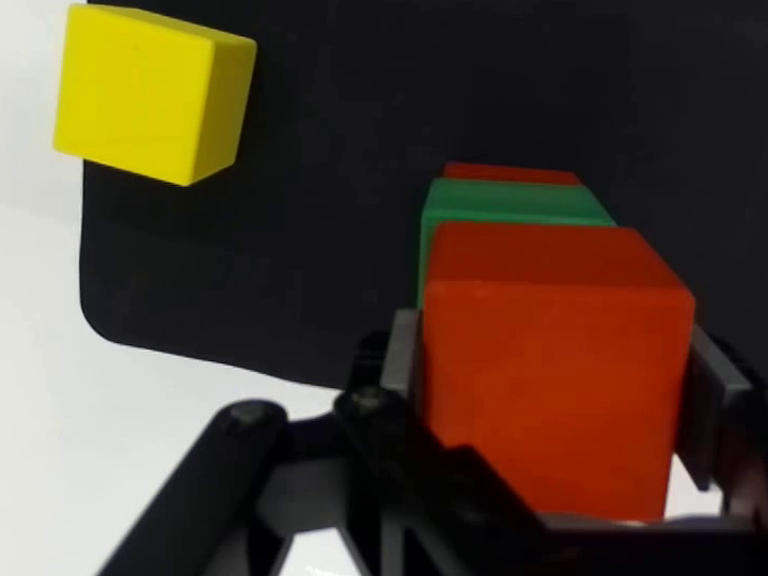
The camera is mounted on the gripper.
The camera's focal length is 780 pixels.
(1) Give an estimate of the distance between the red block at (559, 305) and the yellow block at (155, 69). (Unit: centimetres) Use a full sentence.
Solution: The red block at (559, 305) and the yellow block at (155, 69) are 16.4 cm apart.
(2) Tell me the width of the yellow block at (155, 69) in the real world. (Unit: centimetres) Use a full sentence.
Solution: Width-wise, the yellow block at (155, 69) comes in at 6.3 cm.
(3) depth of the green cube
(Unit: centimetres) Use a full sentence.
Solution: The camera sees the green cube at a depth of 22.0 cm.
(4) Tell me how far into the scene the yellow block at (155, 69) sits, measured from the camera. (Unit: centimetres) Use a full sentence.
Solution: The distance from the camera to the yellow block at (155, 69) is 25.0 cm.
